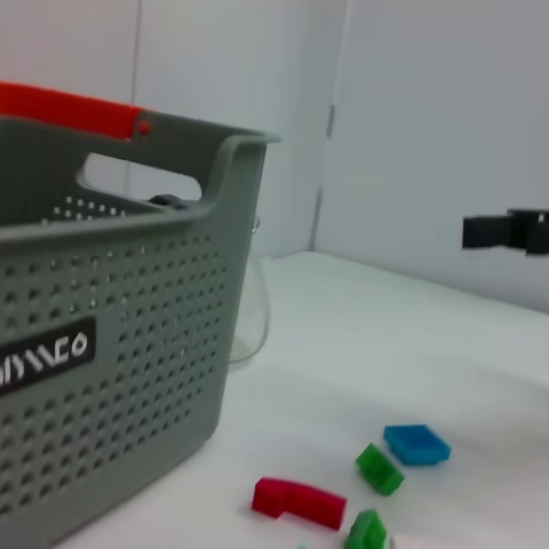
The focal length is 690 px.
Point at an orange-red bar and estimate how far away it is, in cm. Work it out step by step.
Position in the image: (20, 103)
Edges: (25, 118), (29, 85)
Size in the image = √((29 - 25)² + (118 - 85)²) = 33 px
True size ≈ 2.4 cm
Distance = focal length × true size / size in the image = 690 × 2.4 / 33 = 50.2 cm
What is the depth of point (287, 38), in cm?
82.5
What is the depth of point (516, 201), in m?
0.87
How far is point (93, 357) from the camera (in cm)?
30.7
